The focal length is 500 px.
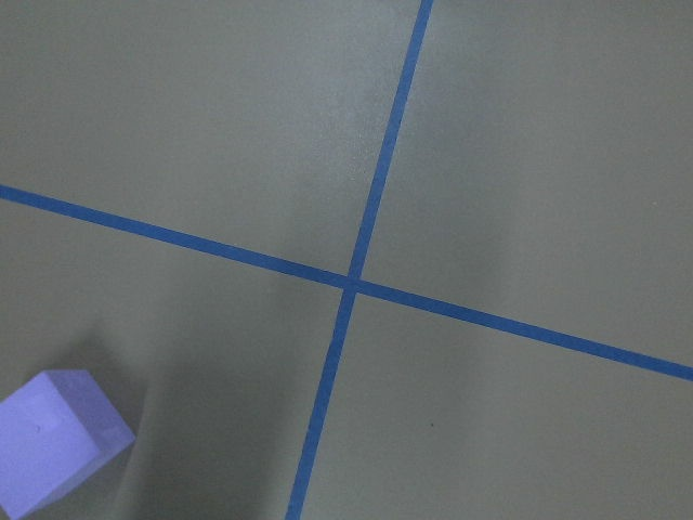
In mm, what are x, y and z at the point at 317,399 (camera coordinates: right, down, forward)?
(-21, 102, 360)

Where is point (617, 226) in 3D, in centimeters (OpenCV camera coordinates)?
(21.4, -2.5, 39.4)

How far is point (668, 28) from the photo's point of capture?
1.413 feet

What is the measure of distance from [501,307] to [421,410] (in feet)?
0.321

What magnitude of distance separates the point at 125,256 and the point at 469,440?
0.287 meters

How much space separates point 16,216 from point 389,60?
0.315 metres

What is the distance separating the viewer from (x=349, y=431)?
357 millimetres

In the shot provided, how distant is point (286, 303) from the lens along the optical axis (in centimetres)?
37.2

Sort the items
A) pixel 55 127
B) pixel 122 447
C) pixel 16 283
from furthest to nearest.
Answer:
pixel 55 127
pixel 16 283
pixel 122 447

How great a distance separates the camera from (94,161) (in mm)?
385

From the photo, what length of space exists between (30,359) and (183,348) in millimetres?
108

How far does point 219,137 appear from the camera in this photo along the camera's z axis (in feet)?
1.291

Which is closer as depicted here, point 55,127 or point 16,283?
point 16,283

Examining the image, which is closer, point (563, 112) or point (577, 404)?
point (577, 404)

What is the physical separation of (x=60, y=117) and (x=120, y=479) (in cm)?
27.6

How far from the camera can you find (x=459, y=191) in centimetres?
39.4

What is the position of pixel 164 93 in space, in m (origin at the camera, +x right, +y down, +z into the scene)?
(-0.146, -0.131, 0.398)

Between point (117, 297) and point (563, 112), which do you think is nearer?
point (117, 297)

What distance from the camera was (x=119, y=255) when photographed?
373 mm

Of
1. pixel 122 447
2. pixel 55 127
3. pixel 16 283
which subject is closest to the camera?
pixel 122 447

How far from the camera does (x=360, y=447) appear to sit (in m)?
0.355

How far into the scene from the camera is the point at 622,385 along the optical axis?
37.2cm

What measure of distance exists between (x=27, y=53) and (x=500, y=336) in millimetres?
435
